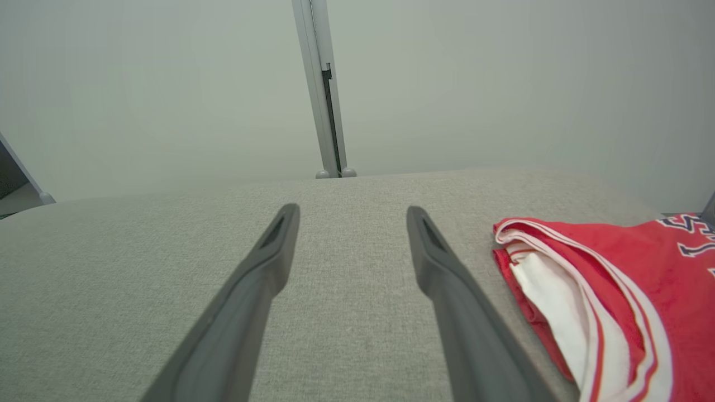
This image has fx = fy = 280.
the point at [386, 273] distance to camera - 24 cm
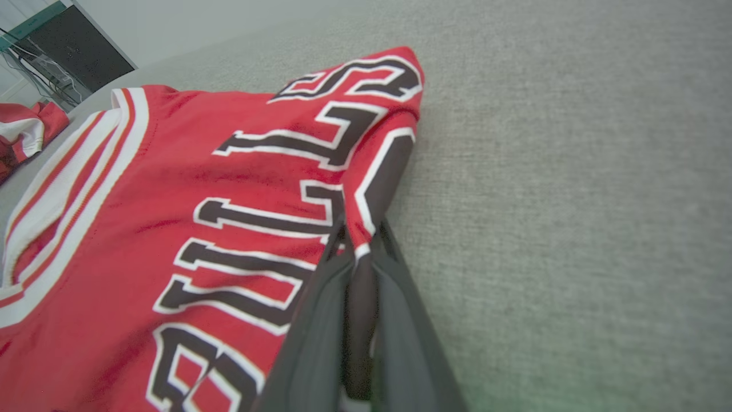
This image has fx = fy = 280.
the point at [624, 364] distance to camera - 6 cm
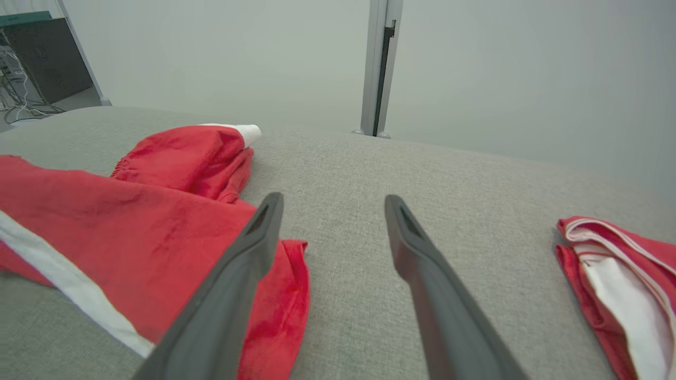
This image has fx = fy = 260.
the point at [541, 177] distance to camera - 32 cm
